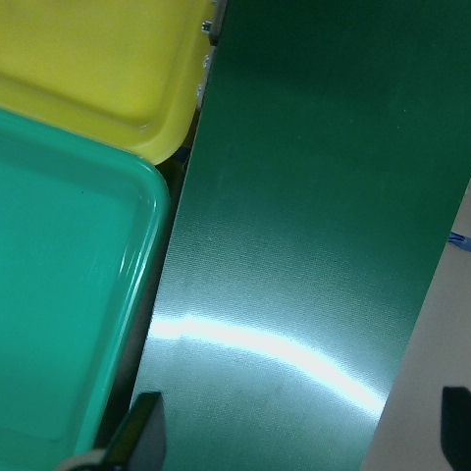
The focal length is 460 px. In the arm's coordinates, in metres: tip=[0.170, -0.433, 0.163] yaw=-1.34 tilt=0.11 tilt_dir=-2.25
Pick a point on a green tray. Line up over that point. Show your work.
Green tray: at (58, 213)
Spot straight below the gripper: (275, 302)
Gap right in the image ≈ -0.137 m
Gap up in the image ≈ 0.048 m
Image right, in the arm's axes = (cos(yaw), sin(yaw)) = (cos(-1.34), sin(-1.34)) = (0.229, -0.973)
Image up, in the arm's axes = (-sin(yaw), cos(yaw)) = (0.973, 0.229)
Move = gap right × image right + gap up × image up = -0.137 × (0.229, -0.973) + 0.048 × (0.973, 0.229) = (0.015, 0.144) m
Goal = tip + move = (0.170, -0.433) + (0.015, 0.144) = (0.185, -0.289) m
Distance to move = √(0.015² + 0.144²) = 0.145 m
Already lined up (within 0.02 m)? 0.145 ≥ 0.02, so no
